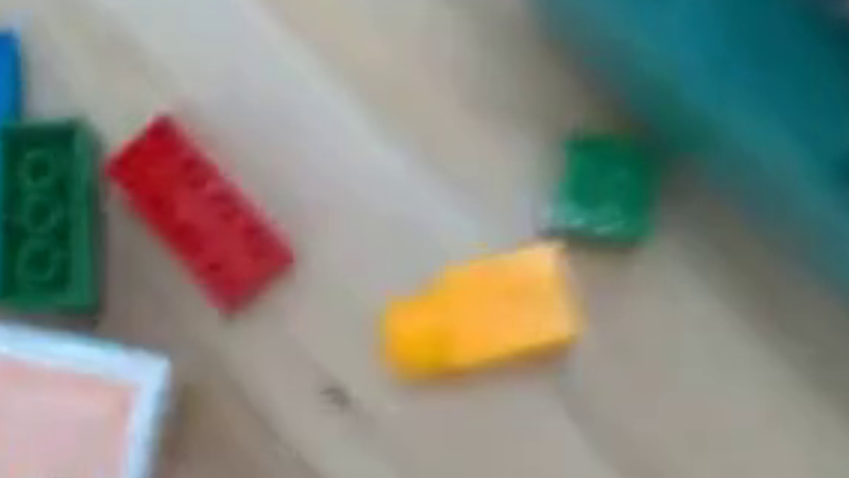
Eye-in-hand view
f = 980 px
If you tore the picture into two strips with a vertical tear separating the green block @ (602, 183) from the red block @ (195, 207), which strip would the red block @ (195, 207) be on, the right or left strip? left
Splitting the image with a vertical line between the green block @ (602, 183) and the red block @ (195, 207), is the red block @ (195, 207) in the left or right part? left
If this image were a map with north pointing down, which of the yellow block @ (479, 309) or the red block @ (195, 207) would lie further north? the yellow block
